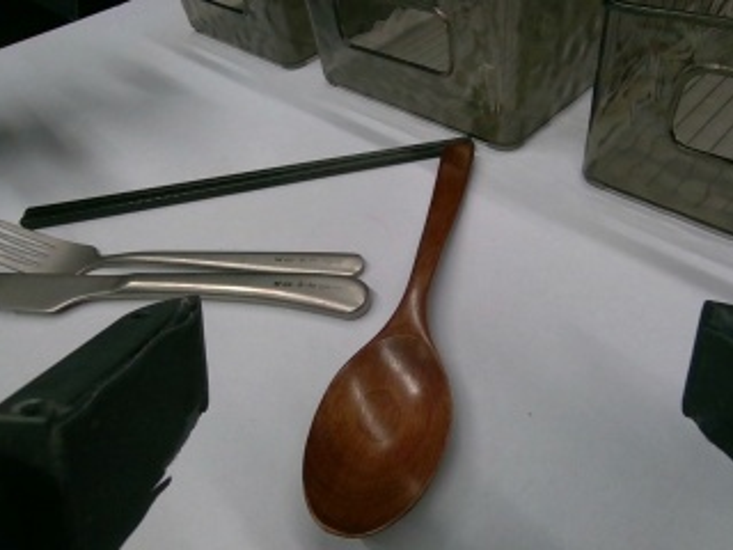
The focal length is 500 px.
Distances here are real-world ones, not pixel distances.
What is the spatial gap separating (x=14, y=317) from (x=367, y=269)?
6.23 inches

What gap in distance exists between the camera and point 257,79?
0.347m

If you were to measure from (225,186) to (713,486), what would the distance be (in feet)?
0.779

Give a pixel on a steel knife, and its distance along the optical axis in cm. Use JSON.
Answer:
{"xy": [140, 289], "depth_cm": 21.7}

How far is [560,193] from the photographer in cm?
21.4

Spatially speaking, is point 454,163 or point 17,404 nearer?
point 17,404

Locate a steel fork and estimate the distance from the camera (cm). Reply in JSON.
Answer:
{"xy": [140, 257], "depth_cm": 23.2}

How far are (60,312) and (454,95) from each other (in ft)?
0.677

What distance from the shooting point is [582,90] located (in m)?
0.259

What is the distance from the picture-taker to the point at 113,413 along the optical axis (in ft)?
0.207

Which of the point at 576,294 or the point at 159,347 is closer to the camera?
the point at 159,347

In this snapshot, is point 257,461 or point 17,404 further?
point 257,461

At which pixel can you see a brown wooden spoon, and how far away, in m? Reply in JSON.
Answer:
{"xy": [397, 390], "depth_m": 0.155}

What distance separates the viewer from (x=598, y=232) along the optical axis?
0.638 feet

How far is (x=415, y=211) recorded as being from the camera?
0.223 meters

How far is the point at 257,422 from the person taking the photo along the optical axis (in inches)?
6.60

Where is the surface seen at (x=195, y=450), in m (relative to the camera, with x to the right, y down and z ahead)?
(-0.055, 0.057, 0.165)

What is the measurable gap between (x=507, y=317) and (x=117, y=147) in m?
0.266

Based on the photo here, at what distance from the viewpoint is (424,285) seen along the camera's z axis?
18.3cm

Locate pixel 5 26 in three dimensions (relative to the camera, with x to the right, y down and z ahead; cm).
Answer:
(-34.4, -23.8, 49.3)
